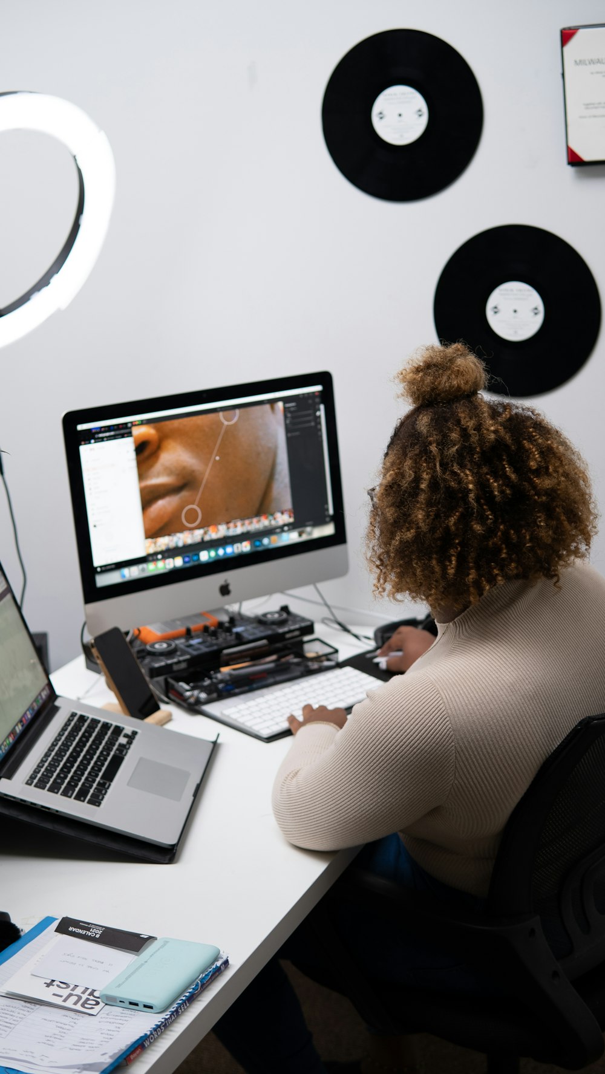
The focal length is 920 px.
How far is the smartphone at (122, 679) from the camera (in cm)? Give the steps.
Edge pixels: (102, 633), (146, 718)
Real size parallel to the image plane ≈ 16.2 cm
Size in pixels = √((146 - 102)² + (718 - 633)²) = 96 px
Distance = focal length · real size / size in pixels = 920 · 16.2 / 96 = 155.2 cm
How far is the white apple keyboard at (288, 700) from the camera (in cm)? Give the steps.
Edge pixels: (227, 725), (382, 681)
Real size parallel to the image plane ≈ 27.7 cm
Size in pixels = √((382 - 227)² + (725 - 681)²) = 161 px
Distance = focal length · real size / size in pixels = 920 · 27.7 / 161 = 158.3 cm
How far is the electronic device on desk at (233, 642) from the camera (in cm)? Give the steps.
Edge pixels: (137, 659), (310, 619)
Real size parallel to the image plane ≈ 34.4 cm
Size in pixels = √((310 - 137)² + (659 - 619)²) = 178 px
Distance = focal length · real size / size in pixels = 920 · 34.4 / 178 = 177.8 cm
